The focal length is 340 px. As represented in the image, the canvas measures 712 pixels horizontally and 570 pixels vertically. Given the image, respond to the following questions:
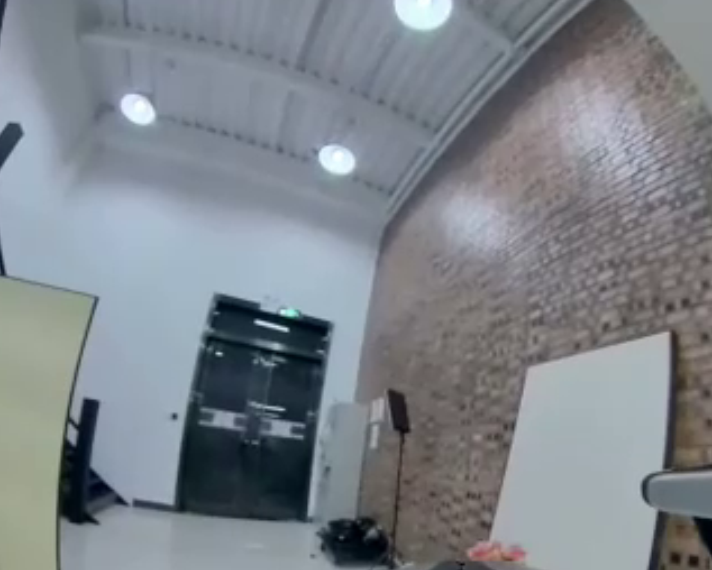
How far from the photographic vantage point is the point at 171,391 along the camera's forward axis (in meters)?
4.717

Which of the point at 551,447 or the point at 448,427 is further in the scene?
the point at 448,427

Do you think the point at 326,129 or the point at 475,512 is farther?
the point at 326,129

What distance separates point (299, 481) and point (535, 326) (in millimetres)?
4411

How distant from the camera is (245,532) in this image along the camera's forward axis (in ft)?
11.736

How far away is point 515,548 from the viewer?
600mm

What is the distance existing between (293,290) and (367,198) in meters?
2.428

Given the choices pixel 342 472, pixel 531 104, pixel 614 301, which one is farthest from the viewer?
pixel 342 472

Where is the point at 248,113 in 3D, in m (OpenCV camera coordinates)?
(-1.845, -2.888, 5.919)

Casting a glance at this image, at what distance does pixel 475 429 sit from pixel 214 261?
4.847 m

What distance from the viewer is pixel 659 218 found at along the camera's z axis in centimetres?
133.9

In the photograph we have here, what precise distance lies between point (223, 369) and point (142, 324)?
4.436ft

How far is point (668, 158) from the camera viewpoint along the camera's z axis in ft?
4.569

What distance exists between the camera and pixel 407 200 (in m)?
5.946

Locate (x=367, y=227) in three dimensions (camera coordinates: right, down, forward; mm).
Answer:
(197, -1088, 6780)

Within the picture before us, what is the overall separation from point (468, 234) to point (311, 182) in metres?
4.115

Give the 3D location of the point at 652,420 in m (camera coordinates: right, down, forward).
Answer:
(1.107, 0.450, 0.891)

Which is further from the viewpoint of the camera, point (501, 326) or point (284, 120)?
point (284, 120)

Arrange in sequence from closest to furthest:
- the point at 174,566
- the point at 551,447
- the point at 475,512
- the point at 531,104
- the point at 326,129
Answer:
the point at 551,447, the point at 475,512, the point at 174,566, the point at 531,104, the point at 326,129

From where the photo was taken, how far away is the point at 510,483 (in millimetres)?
1399

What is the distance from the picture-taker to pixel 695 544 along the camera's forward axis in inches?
22.50

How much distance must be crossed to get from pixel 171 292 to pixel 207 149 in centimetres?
267.6

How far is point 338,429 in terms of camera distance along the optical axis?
14.199 feet
